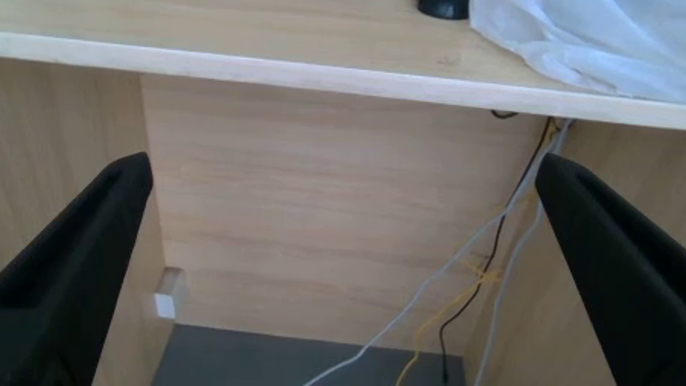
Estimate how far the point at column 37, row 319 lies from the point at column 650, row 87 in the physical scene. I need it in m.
0.362
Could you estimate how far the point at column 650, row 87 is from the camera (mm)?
327
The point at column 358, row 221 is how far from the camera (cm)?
102.6
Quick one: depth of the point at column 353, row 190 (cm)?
98.2
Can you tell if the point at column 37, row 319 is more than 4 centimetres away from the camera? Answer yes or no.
yes
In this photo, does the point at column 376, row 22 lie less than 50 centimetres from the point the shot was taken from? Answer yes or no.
yes
